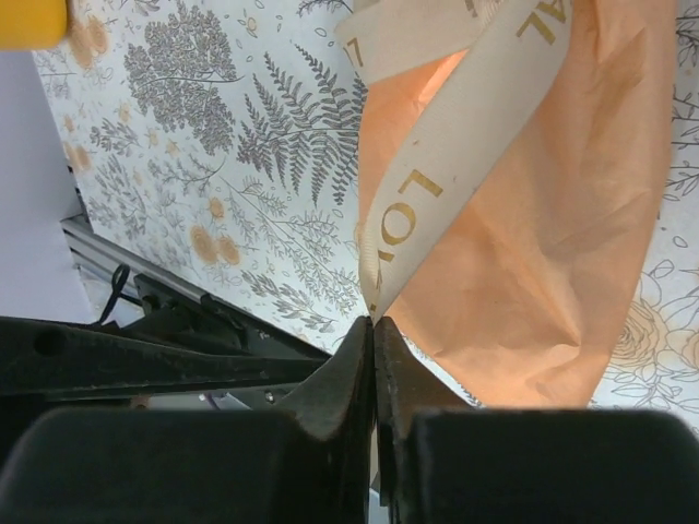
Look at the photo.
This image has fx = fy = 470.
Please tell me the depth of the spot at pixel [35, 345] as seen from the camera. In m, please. The spot at pixel [35, 345] sits about 0.13 m away.
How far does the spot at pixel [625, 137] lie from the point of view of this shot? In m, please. Approximately 0.14 m.
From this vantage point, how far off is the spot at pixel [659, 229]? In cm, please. Maybe 19 cm.
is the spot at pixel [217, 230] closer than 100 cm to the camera yep
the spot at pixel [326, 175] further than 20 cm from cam yep
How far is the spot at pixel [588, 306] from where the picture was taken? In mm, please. The spot at pixel [588, 306] sits about 157 mm away.
